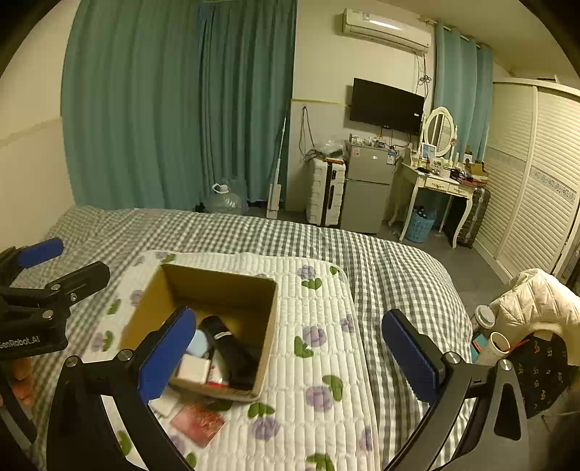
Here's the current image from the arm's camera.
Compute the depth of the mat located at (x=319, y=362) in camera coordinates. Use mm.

339 mm

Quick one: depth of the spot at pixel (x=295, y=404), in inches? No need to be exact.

11 in

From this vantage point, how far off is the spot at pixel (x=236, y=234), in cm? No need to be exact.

61 cm

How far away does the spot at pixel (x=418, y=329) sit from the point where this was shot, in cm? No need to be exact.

34 cm

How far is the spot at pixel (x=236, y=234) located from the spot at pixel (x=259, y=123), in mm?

1806 mm

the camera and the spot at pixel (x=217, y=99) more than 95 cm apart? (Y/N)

Y

